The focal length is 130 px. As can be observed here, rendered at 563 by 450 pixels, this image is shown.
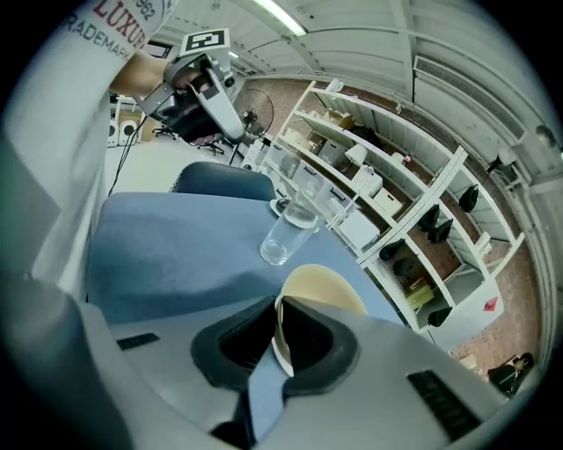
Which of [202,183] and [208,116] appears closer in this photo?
[208,116]

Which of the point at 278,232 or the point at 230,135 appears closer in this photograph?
the point at 230,135

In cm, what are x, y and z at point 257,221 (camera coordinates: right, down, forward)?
(-5.4, -1.6, 28.4)

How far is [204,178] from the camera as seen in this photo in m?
0.287

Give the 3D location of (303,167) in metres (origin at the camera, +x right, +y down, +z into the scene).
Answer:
(0.248, -0.729, 1.470)

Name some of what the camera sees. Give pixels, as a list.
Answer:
- wall [492,264]
- round fan [255,109]

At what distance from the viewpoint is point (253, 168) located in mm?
2018

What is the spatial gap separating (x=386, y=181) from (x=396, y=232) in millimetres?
864

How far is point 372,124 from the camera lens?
1.190 metres

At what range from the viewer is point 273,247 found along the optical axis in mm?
209

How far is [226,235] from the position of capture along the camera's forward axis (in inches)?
8.37

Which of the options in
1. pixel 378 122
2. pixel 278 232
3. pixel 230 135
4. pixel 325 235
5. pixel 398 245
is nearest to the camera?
pixel 230 135

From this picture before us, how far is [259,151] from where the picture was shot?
2.135 m

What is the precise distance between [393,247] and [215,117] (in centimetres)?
132.4

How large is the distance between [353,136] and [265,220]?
141.2cm

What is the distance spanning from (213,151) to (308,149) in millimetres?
2323

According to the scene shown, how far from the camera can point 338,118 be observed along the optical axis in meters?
1.154

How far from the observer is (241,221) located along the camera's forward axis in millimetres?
259
